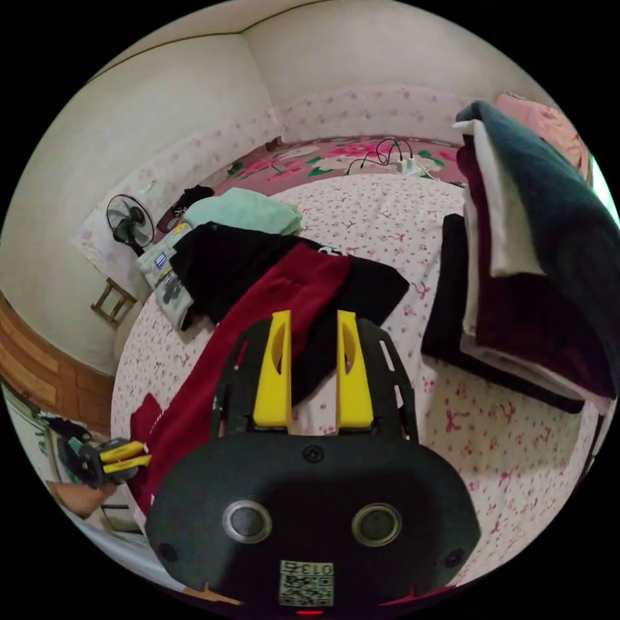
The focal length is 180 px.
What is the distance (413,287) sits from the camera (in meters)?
0.219

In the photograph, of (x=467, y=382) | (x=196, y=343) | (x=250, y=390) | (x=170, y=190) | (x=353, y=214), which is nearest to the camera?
(x=250, y=390)

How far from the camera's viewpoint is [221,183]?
1.201 metres

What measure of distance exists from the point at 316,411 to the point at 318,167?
3.384ft

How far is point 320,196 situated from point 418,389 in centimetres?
47.0

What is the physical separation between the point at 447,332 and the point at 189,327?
1.268 ft

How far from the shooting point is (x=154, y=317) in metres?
0.354

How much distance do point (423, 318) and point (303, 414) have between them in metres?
0.178

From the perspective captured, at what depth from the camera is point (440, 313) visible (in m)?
0.158

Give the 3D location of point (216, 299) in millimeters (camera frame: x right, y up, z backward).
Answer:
(-142, 22, -249)

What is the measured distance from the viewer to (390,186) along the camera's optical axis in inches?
14.39

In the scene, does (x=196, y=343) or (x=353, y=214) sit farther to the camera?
(x=353, y=214)

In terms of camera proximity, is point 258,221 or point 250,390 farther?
point 258,221

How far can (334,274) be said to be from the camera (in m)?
0.216

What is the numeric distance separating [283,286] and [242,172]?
1.651m

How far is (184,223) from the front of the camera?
29.9 cm

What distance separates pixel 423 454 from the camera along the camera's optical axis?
4.1 centimetres

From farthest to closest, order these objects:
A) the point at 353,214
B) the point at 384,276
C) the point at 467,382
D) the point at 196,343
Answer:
1. the point at 353,214
2. the point at 196,343
3. the point at 384,276
4. the point at 467,382

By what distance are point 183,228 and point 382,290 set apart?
384 mm

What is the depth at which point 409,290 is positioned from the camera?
21.7 cm

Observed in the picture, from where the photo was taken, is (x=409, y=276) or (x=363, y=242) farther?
(x=363, y=242)

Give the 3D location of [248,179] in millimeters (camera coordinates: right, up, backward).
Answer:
(-430, 922, -985)

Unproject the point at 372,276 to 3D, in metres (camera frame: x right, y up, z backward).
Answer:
(0.077, 0.048, -0.215)
